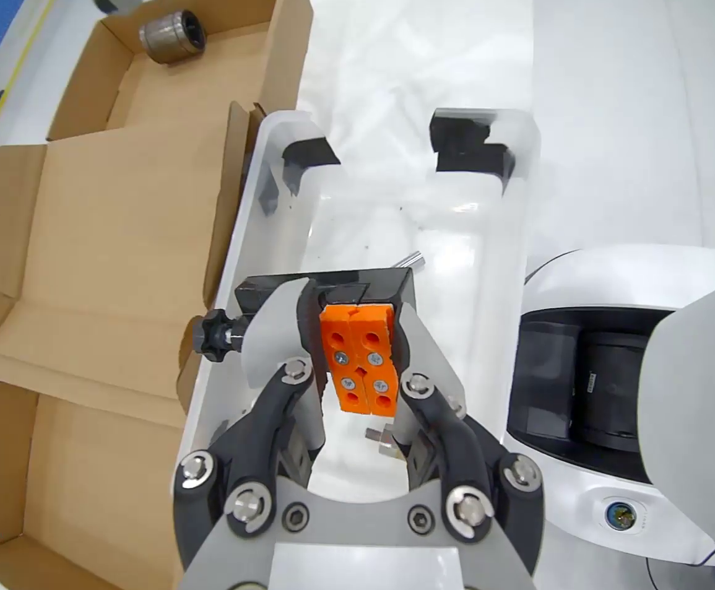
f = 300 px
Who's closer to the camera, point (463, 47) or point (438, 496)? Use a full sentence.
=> Of point (463, 47) and point (438, 496), the shallower in depth is point (438, 496).
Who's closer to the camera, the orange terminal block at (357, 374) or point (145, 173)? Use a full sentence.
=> Of the orange terminal block at (357, 374) and point (145, 173), the shallower in depth is the orange terminal block at (357, 374).
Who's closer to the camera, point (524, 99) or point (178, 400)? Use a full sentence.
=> Of point (524, 99) and point (178, 400), the shallower in depth is point (178, 400).
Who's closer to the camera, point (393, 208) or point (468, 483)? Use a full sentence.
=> Of point (393, 208) and point (468, 483), the shallower in depth is point (468, 483).
